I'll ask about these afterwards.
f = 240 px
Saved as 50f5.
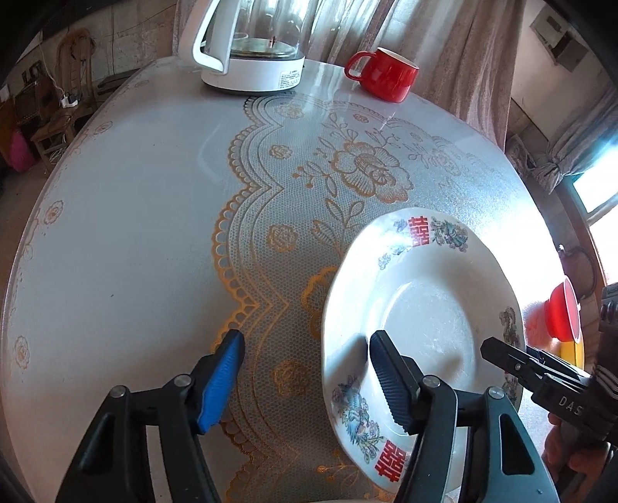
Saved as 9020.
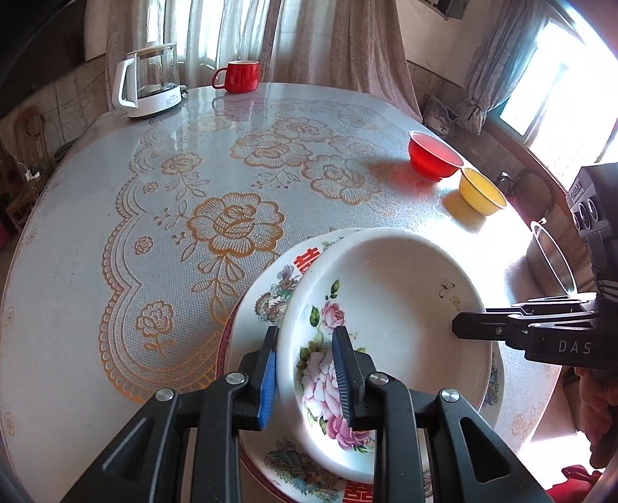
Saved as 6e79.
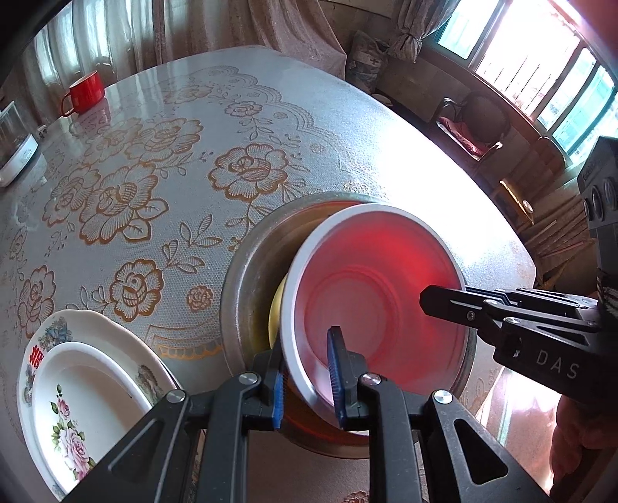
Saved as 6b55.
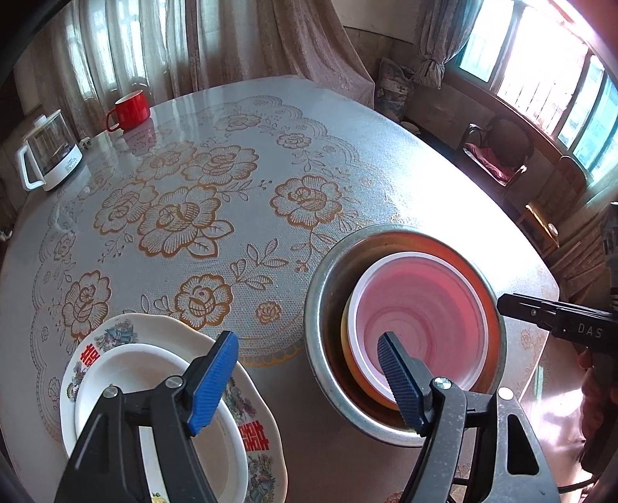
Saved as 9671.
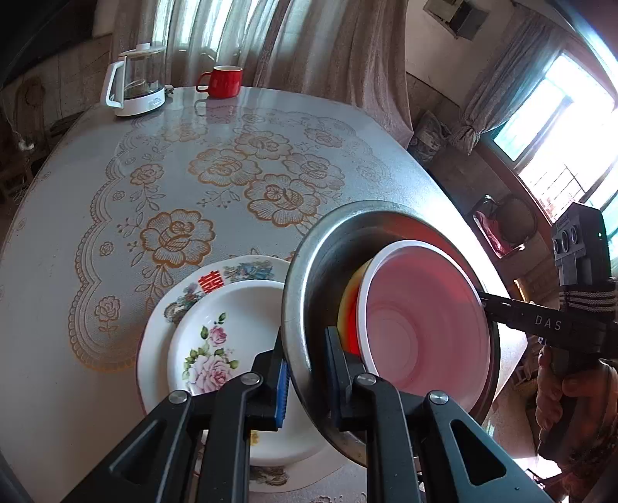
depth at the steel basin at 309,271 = 11.7 cm.
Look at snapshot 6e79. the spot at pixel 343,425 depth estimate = 6.3 cm.
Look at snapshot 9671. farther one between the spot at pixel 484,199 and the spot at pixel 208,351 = The spot at pixel 484,199.
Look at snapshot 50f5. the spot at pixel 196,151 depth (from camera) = 16.9 cm.
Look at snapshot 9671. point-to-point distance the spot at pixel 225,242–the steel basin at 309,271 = 17.5 cm.
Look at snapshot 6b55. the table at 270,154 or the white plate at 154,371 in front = The white plate.
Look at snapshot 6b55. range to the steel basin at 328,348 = 14.2 cm.
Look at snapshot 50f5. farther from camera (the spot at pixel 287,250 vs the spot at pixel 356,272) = The spot at pixel 287,250.
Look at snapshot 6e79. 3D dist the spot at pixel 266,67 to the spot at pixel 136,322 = 55.6 cm.
